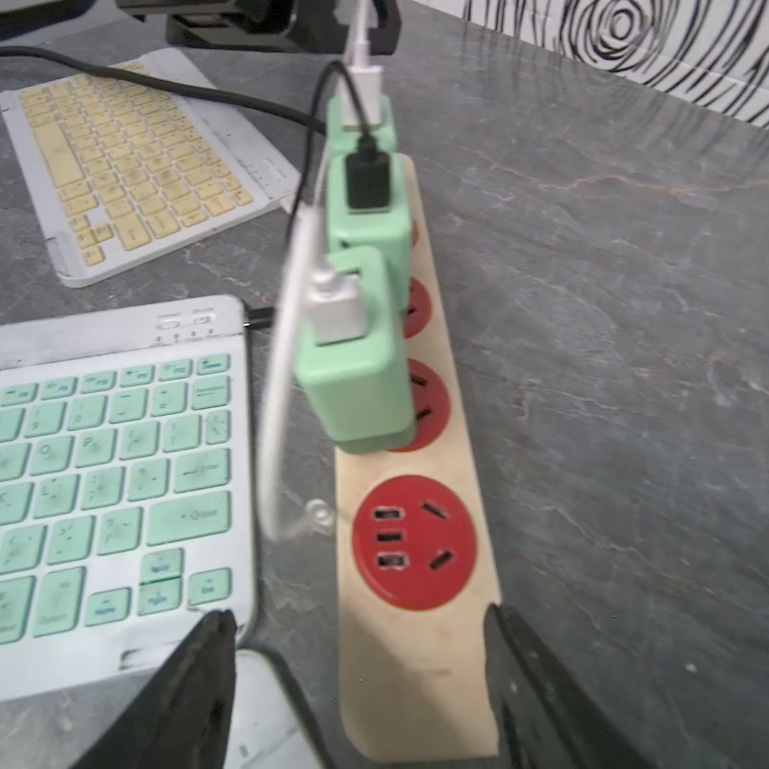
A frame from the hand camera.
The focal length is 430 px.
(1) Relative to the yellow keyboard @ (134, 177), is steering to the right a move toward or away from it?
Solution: Away from
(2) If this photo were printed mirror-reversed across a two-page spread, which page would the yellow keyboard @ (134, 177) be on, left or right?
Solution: Right
